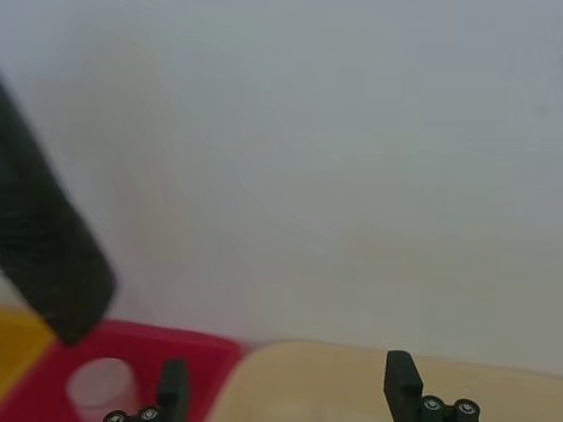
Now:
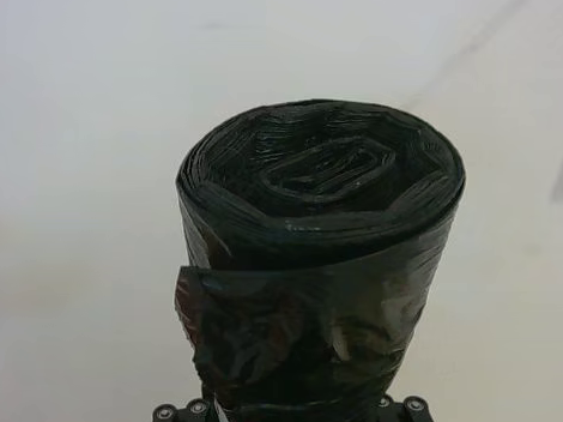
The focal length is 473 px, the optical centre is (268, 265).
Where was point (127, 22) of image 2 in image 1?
out of view
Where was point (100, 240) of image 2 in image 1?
[180, 94]
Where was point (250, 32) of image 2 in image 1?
out of view
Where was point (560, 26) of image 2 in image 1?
out of view
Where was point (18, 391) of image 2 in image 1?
[118, 218]
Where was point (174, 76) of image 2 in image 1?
out of view
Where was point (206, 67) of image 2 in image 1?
out of view
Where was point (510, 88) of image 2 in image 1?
out of view
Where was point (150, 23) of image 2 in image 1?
out of view
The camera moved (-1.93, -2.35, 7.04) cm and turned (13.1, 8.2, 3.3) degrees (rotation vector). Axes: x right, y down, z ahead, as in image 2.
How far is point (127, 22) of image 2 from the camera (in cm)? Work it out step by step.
Same point in image 1: out of view, so can't triangulate
Depth ≈ 21.0 cm
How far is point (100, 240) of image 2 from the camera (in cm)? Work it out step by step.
Same point in image 1: (180, 94)
Lens distortion: small
Corrected for the turn = (180, 94) rotated by (-13.1, -8.2, -3.3) degrees = (107, 212)
Shift in y = 212 − 240 = -28 px
Pixels from centre = 212 − 265 = -53 px
Depth = (focal length × move down − pixels from centre × move ahead) / shift = (473 × (-2.35) − (-53) × 7.04) / (-28) = (-1111.55 − (-373.12)) / (-28) = -738.43 / (-28) = 26.4 cm
